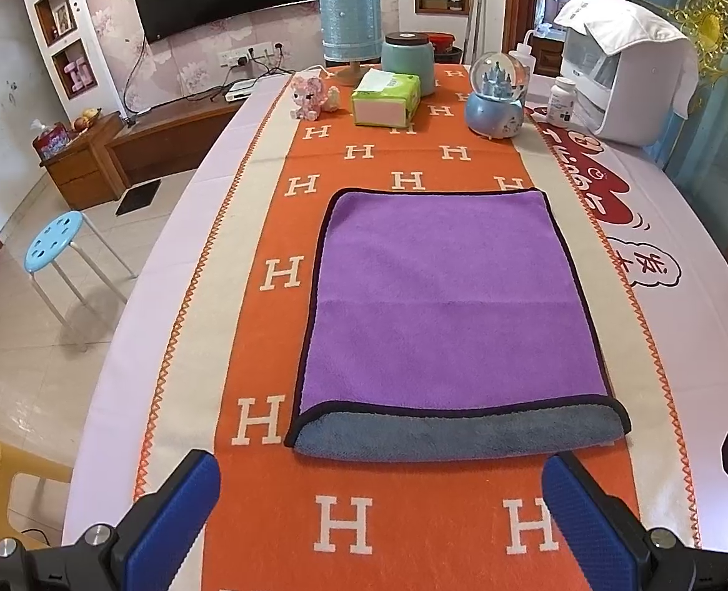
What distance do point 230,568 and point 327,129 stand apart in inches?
26.19

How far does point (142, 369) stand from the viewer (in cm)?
36.3

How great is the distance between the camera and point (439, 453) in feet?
0.903

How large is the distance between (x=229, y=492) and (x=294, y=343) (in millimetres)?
154

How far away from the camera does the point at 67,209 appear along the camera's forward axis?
2.129 metres

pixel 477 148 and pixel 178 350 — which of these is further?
pixel 477 148

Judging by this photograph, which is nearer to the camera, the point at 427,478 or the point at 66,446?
the point at 427,478

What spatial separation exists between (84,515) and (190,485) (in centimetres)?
33.2

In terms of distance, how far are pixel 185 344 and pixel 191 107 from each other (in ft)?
6.929

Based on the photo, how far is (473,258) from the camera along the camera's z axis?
0.415 meters

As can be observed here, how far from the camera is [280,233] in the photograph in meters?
0.476

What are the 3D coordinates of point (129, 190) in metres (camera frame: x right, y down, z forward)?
(-1.518, -0.730, 2.106)

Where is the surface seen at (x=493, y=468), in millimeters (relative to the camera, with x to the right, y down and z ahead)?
(105, 138, 275)

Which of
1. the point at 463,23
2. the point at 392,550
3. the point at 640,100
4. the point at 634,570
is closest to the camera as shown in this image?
the point at 634,570

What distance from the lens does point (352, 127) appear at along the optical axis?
0.653 metres

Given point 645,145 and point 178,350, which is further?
point 645,145

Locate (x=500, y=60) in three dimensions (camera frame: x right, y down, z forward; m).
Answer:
(0.214, -0.394, 0.517)

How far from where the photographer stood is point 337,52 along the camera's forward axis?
0.732m

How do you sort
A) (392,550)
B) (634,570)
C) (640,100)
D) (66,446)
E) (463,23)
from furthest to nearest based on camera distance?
(463,23) → (66,446) → (640,100) → (392,550) → (634,570)

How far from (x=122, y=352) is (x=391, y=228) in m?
0.350

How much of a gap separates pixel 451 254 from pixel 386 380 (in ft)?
0.559

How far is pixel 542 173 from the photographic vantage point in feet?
1.751

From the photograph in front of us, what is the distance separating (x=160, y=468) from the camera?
0.293m
